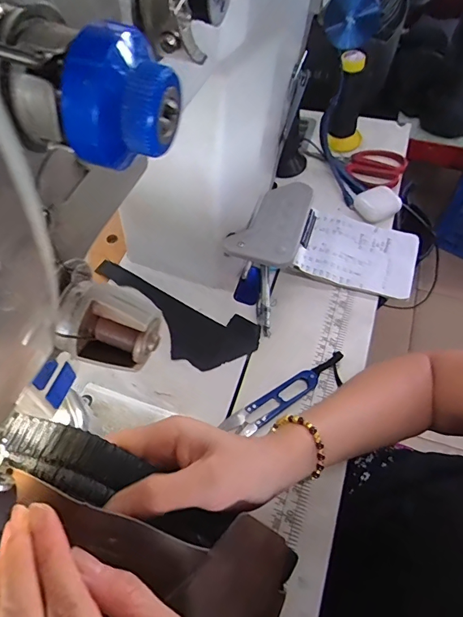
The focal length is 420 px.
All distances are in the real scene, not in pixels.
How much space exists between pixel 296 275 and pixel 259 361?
4.93 inches

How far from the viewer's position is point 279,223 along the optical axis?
1.403 feet

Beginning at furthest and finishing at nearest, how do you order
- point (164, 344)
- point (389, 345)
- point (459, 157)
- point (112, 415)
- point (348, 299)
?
1. point (389, 345)
2. point (459, 157)
3. point (348, 299)
4. point (164, 344)
5. point (112, 415)

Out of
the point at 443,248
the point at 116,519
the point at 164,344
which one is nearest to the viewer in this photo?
the point at 116,519

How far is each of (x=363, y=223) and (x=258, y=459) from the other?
39.4 cm

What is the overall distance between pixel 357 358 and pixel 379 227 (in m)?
0.203

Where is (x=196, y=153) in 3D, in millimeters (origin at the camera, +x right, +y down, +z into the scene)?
(-28, -122, 331)

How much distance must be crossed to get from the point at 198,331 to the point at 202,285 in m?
0.065

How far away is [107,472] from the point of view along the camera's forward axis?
21.8 cm

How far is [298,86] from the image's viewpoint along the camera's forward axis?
39.2 cm

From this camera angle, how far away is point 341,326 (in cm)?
47.2

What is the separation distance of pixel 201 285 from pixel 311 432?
0.837ft

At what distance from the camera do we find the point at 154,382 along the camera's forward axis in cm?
43.0

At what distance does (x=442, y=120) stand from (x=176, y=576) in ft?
2.712

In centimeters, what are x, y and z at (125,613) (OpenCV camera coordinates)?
(-4.5, 12.8, 17.7)

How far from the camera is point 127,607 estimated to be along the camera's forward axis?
0.582ft

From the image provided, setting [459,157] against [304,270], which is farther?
[459,157]

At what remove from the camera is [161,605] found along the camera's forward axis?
0.186 m

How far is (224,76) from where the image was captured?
0.270m

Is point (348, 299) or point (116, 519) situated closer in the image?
point (116, 519)

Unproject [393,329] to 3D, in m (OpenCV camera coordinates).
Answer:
(0.602, 0.077, 1.556)

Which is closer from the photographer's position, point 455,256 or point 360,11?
point 360,11

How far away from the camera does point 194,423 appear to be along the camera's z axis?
0.802ft
